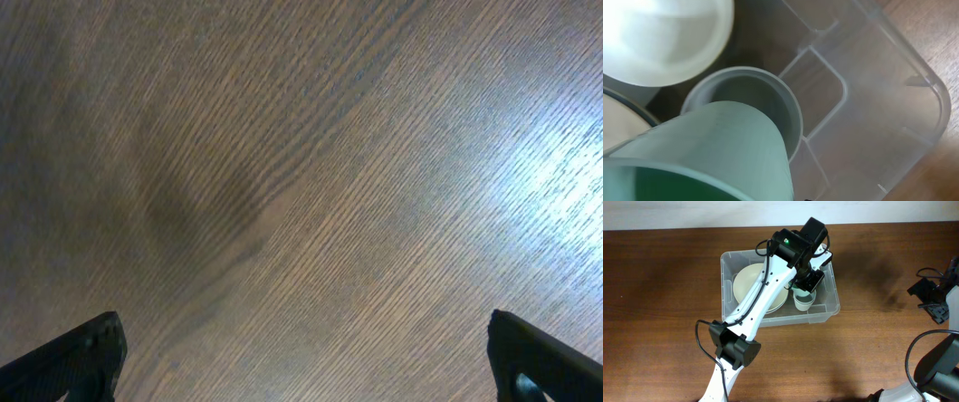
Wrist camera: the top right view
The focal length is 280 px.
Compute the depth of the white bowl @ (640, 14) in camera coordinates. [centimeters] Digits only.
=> 23.7
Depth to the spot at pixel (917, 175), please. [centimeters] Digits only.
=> 32.5
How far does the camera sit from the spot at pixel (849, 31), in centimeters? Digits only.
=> 29.0
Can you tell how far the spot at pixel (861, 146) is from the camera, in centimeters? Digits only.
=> 31.0
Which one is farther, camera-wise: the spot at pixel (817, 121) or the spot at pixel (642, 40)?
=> spot at pixel (817, 121)
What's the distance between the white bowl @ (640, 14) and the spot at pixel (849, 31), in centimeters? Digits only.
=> 19.4
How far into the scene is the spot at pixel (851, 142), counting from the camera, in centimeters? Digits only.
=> 30.8
